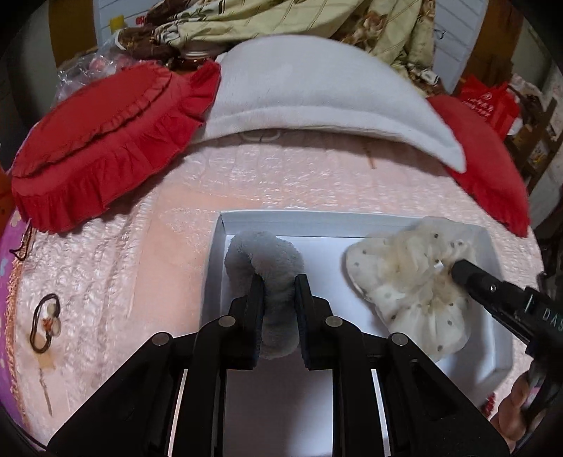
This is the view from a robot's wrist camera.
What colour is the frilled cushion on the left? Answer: The frilled cushion is red.
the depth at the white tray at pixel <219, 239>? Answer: 16.1 cm.
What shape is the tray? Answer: Rectangular with rounded corners
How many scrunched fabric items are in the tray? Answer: Two
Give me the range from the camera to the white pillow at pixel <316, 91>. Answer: 20.2 cm.
